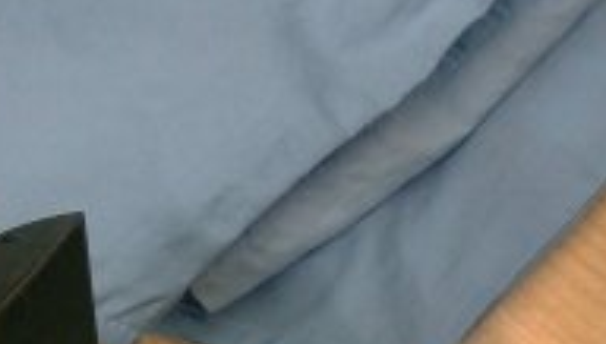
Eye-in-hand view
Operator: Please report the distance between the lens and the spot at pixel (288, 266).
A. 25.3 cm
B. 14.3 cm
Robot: B
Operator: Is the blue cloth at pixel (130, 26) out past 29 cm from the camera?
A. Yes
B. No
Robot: B
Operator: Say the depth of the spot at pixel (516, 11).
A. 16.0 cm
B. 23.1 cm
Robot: A
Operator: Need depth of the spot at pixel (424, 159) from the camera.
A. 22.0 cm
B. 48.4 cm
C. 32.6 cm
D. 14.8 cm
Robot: D
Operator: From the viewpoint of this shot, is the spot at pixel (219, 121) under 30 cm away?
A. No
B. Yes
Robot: B
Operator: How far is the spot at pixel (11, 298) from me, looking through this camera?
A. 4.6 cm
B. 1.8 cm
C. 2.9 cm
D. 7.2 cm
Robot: D
